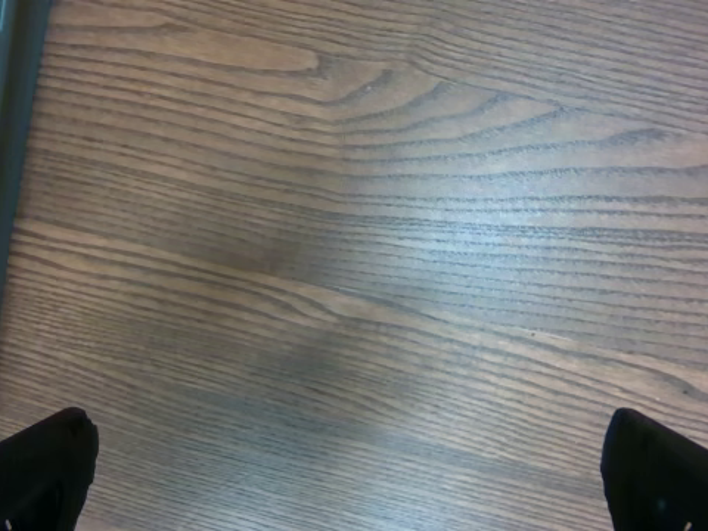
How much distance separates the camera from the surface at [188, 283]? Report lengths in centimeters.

Approximately 26.0 cm.

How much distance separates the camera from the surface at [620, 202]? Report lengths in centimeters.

Approximately 25.6 cm.

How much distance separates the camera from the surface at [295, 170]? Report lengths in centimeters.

Approximately 25.7 cm.

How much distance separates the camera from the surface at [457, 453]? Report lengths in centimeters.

Approximately 26.3 cm.

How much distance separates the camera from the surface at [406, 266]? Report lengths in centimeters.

Approximately 25.8 cm.

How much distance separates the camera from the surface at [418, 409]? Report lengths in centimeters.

Approximately 26.2 cm.

